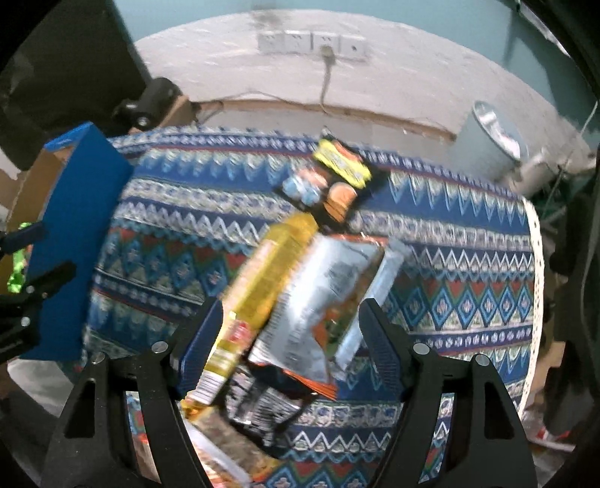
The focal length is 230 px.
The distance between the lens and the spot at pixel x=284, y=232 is 8.1 in.
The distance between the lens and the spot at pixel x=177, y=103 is 28.6 in.
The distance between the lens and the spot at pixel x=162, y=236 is 9.4 in.
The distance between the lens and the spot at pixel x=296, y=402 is 6.0 in.
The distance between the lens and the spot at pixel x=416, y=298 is 8.6 in.
